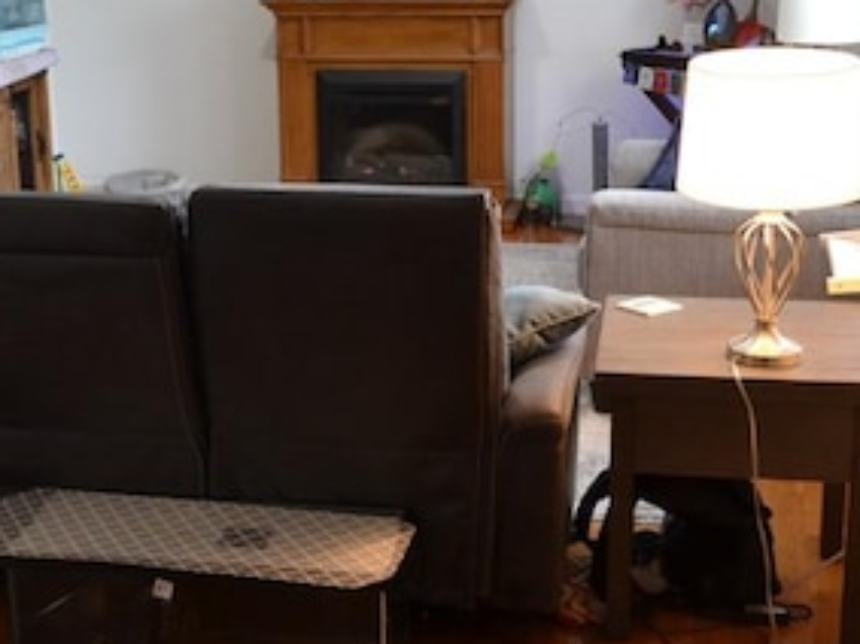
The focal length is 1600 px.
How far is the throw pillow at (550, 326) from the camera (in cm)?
340.9
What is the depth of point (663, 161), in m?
5.34
